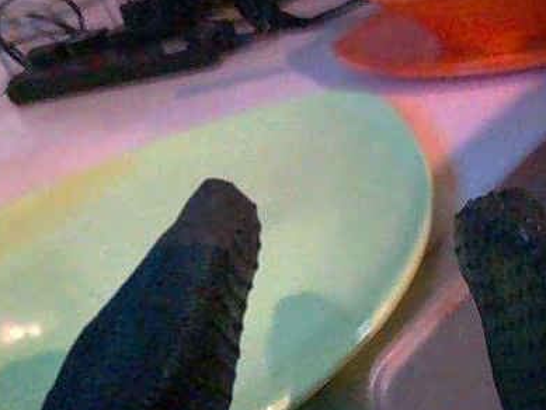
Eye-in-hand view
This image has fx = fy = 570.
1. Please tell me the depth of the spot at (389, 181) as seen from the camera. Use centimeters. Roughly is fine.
about 22 cm
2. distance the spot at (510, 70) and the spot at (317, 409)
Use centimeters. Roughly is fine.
about 22 cm
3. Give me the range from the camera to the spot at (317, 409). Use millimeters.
about 156 mm
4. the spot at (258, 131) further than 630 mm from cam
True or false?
false
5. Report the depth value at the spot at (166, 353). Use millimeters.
about 65 mm
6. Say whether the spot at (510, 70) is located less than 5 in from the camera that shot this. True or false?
false
